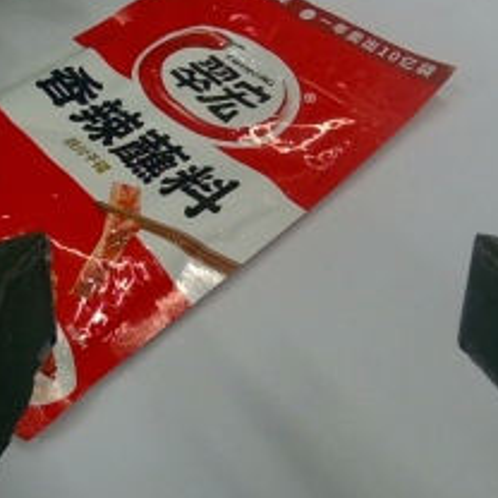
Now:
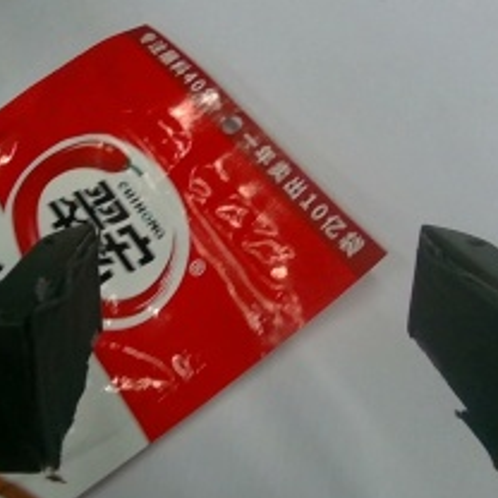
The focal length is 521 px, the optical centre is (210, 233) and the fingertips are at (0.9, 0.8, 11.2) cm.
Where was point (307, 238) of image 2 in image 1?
[389, 72]
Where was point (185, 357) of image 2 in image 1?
[317, 155]
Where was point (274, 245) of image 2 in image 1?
[364, 79]
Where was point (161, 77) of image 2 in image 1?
out of view
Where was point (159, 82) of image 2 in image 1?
out of view
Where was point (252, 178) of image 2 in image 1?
[334, 43]
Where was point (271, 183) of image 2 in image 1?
[351, 44]
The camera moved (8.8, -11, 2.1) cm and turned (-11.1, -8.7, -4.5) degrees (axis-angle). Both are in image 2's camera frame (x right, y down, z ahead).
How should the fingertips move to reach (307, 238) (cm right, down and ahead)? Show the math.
In image 1: (389, 72)
Lens distortion: small
With the camera's turn undone = (389, 72) rotated by (11.1, 8.7, 4.5) degrees = (523, -43)
Parallax in y = -43 - 238 = -281 px
Pixels from centre = -43 - 233 = -276 px
Depth = (focal length * move down - pixels from centre * move ahead) / parallax = (521 * (-11) - (-276) * 2.1) / (-281) = (-5731 - (-579.6)) / (-281) = -5151.4 / (-281) = 18.3 cm
Right of the camera = (x - centre x) * depth / focal length = (307 - 210) * 18.3 / 521 = 3.4 cm
Down from the camera = (y - centre y) * depth / focal length = (238 - 233) * 18.3 / 521 = 0.2 cm
Offset = (right, down, depth) - fingertips = (3.4, 0.2, 18.3) - (0.9, 0.8, 11.2) = (2.5, -0.6, 7.1) cm
Would the fingertips close on that exact spot? no
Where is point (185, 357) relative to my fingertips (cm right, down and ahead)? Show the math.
In image 1: (317, 155)
Lens distortion: small
With the camera's turn undone = (317, 155) rotated by (11.1, 8.7, 4.5) degrees = (421, 54)
Parallax in y = 54 - 357 = -303 px
Pixels from centre = 54 - 233 = -179 px
Depth = (focal length * move down - pixels from centre * move ahead) / parallax = (521 * (-11) - (-179) * 2.1) / (-303) = (-5731 - (-375.9)) / (-303) = -5355.1 / (-303) = 17.7 cm
Right of the camera = (x - centre x) * depth / focal length = (185 - 210) * 17.7 / 521 = -0.8 cm
Down from the camera = (y - centre y) * depth / focal length = (357 - 233) * 17.7 / 521 = 4.2 cm
Offset = (right, down, depth) - fingertips = (-0.8, 4.2, 17.7) - (0.9, 0.8, 11.2) = (-1.7, 3.4, 6.5) cm
Would the fingertips close on that exact spot? no
